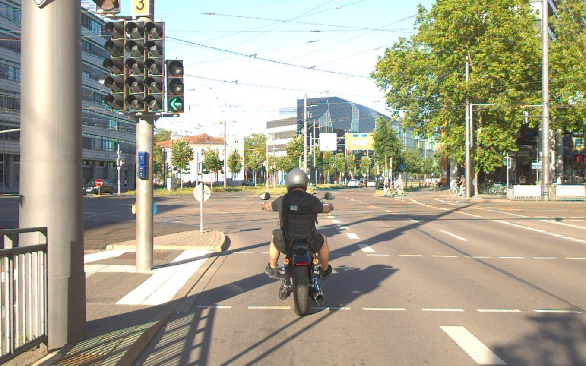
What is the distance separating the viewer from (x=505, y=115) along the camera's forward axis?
6192 centimetres

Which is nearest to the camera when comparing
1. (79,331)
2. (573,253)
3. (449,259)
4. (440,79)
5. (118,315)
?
(79,331)

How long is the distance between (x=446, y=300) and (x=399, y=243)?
7.64m

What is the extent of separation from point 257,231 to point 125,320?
39.2 feet

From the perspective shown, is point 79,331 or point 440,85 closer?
point 79,331

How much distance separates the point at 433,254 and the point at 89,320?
9.15 metres

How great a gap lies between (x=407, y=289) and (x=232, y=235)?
856 cm

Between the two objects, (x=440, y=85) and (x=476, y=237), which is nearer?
(x=476, y=237)

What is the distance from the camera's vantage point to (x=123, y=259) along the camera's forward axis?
41.0 feet

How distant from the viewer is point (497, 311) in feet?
26.6

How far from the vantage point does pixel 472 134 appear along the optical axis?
193ft

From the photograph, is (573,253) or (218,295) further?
(573,253)

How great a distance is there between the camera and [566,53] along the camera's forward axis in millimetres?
62091

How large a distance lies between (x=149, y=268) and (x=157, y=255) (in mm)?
2014

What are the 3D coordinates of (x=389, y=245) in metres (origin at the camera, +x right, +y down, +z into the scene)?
(2.21, 1.36, 15.99)

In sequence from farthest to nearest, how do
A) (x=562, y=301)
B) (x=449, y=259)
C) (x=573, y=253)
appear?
(x=573, y=253)
(x=449, y=259)
(x=562, y=301)

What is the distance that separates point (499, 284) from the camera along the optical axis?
33.4 feet

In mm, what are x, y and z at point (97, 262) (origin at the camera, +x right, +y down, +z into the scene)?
(-3330, 1287, 11966)

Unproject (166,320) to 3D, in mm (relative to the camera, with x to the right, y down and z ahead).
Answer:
(-1308, 1357, 7245)

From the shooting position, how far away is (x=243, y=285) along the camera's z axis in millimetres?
9772

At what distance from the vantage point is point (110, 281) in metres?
9.86

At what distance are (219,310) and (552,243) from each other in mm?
11268

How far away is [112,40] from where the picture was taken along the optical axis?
11039 millimetres
